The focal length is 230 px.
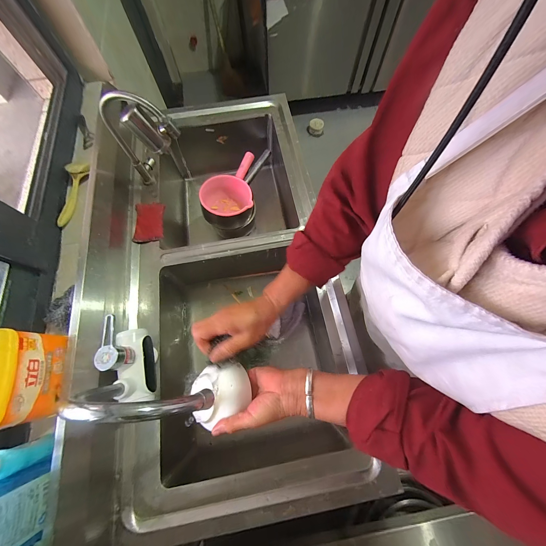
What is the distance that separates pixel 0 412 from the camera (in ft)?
1.122

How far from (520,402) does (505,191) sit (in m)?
0.145

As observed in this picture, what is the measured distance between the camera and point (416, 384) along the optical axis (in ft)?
0.988

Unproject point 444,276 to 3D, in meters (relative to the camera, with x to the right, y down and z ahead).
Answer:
(0.118, 0.003, 0.159)

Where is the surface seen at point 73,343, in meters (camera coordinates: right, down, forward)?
(-0.412, 0.146, 0.479)

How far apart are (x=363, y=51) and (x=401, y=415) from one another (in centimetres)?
203.9

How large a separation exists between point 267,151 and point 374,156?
736 mm

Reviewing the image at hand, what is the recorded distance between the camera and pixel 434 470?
0.251 metres

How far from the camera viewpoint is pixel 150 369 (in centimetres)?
48.7

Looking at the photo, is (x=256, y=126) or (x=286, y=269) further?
(x=256, y=126)

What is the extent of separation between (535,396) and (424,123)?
209mm

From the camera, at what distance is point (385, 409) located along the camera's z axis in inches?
11.08

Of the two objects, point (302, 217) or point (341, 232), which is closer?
point (341, 232)

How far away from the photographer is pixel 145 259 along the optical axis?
0.637m

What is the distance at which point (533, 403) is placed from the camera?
0.148 meters

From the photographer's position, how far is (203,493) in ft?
1.506

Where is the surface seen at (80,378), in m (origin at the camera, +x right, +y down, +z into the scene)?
(-0.404, 0.222, 0.486)

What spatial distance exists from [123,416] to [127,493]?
0.351 m

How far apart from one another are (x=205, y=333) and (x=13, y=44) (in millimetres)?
1121

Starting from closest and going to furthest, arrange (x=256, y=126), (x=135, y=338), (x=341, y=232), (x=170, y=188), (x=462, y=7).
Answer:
1. (x=462, y=7)
2. (x=341, y=232)
3. (x=135, y=338)
4. (x=256, y=126)
5. (x=170, y=188)

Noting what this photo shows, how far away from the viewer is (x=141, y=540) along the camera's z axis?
43.2 cm

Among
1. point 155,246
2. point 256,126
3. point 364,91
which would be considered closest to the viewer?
point 155,246
